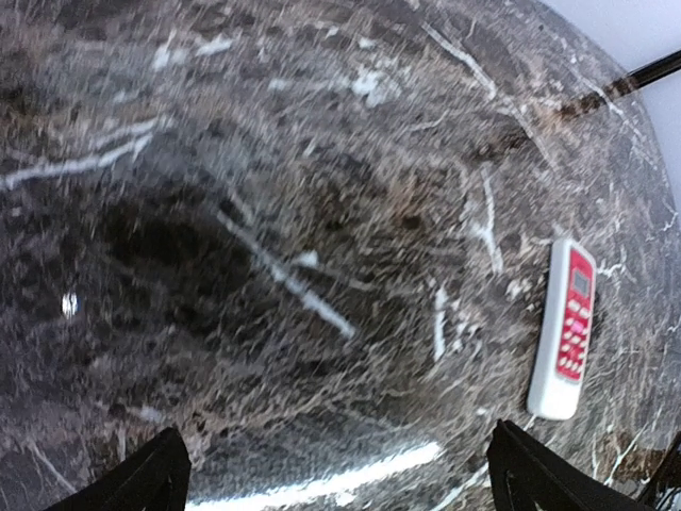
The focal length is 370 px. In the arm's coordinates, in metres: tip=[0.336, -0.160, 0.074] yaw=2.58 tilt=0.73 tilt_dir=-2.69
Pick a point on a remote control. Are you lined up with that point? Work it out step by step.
Remote control: at (566, 329)
Going straight down, the gripper lands at: (276, 404)
Gap right in the picture ≈ 0.201 m
Gap up in the picture ≈ 0.022 m
Picture right, in the arm's axes = (cos(yaw), sin(yaw)) = (cos(2.58), sin(2.58)) = (-0.846, 0.533)
Picture up, in the arm's axes = (-sin(yaw), cos(yaw)) = (-0.533, -0.846)
Move = gap right × picture right + gap up × picture up = 0.201 × (-0.846, 0.533) + 0.022 × (-0.533, -0.846) = (-0.182, 0.089) m
Target = tip + move = (0.336, -0.160) + (-0.182, 0.089) = (0.154, -0.071) m
Distance to move = √((-0.182)² + 0.089²) = 0.203 m
Lined up (within 0.02 m)? 0.203 ≥ 0.02, so no
